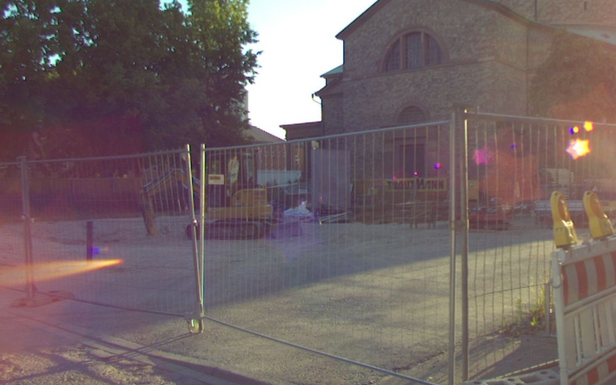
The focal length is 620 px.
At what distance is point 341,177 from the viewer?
1318 inches

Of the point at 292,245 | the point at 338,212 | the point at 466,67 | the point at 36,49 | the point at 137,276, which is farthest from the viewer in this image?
the point at 466,67

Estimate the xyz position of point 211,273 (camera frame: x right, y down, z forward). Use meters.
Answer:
(-1.61, 1.32, 10.53)

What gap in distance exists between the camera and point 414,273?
983 cm

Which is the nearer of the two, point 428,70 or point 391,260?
point 391,260

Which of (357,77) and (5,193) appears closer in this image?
(5,193)

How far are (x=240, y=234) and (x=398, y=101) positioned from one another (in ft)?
131

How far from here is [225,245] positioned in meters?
16.5

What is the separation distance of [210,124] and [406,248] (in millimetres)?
49554

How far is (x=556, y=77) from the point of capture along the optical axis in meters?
37.2

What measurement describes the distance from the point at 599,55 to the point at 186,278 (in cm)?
3468

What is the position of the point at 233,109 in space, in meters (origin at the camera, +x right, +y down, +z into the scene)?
(-7.58, -8.32, 64.13)

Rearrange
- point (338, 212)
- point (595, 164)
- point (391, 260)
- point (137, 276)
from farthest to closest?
point (595, 164)
point (338, 212)
point (391, 260)
point (137, 276)

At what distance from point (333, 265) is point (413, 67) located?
153ft

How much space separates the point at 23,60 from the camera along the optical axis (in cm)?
3318

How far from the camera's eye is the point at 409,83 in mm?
54913

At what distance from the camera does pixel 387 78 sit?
5637 cm

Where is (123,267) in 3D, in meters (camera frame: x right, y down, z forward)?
(-3.36, 1.33, 11.47)

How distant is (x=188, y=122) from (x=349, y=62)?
2604 cm

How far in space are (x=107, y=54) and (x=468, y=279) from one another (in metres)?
32.7

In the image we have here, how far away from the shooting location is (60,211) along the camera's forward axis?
34.6 metres

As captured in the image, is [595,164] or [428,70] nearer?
[595,164]

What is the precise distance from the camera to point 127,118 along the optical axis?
34.6 m
